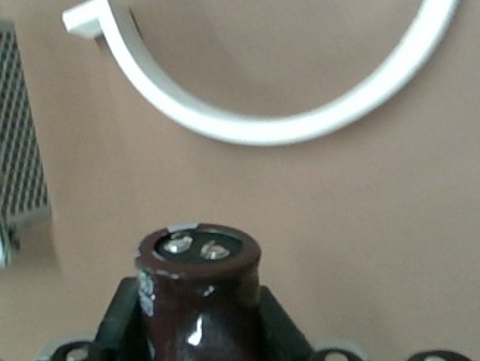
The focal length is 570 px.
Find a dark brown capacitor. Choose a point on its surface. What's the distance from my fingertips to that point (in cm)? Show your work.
Where the fingertips would meet: at (198, 331), depth ≈ 16.4 cm
Dark brown capacitor: at (198, 271), depth ≈ 12.3 cm
Ahead = object depth − fingertip depth = 12.3 − 16.4 = -4.1 cm
Right of the fingertips ≈ 0.2 cm
Down from the fingertips ≈ -2.8 cm
Total distance = √(ahead² + right² + down²) = √((-4.1)² + 0.2² + (-2.8)²) = 5.0 cm
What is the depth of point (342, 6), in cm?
24.1
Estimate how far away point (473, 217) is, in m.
0.23
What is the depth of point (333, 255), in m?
0.25
